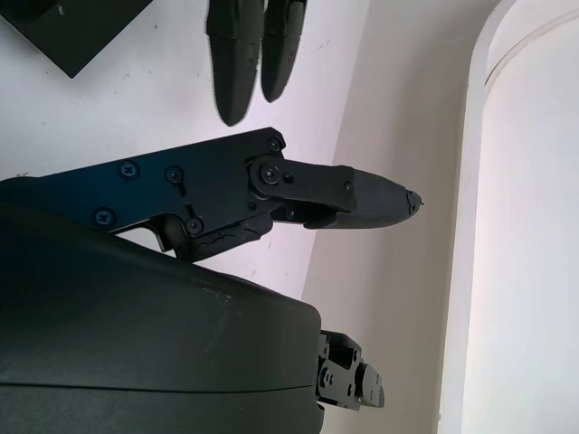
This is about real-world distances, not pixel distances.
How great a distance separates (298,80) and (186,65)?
30.0cm

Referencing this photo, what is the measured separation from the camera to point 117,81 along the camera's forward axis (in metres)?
0.246

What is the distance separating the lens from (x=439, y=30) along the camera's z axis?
3.157 feet

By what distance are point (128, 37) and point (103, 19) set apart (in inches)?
1.12

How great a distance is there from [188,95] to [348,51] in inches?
25.59

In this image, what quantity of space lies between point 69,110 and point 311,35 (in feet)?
1.574

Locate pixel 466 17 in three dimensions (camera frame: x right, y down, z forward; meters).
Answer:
(0.461, -0.546, 0.959)

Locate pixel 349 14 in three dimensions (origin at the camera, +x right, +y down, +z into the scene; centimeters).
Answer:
(11.9, -46.2, 80.0)

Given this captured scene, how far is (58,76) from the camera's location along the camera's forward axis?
0.208 meters

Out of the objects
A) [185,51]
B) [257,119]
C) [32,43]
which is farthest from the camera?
[257,119]

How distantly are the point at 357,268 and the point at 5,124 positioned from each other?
2.101ft

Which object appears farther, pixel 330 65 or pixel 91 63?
pixel 330 65

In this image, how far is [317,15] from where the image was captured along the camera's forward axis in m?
0.609

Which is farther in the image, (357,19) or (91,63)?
(357,19)

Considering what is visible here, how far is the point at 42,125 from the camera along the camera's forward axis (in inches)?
8.05

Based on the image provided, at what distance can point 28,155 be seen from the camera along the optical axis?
20.0cm

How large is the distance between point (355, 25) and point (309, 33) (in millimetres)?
347

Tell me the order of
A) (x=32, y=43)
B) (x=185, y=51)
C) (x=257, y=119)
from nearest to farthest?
(x=32, y=43) → (x=185, y=51) → (x=257, y=119)

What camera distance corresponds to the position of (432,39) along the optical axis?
0.964 metres

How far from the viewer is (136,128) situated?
26.7cm

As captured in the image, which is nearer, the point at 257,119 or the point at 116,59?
the point at 116,59

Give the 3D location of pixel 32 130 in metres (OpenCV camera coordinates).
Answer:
(-0.150, -0.050, 0.200)

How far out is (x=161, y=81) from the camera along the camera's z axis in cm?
28.4
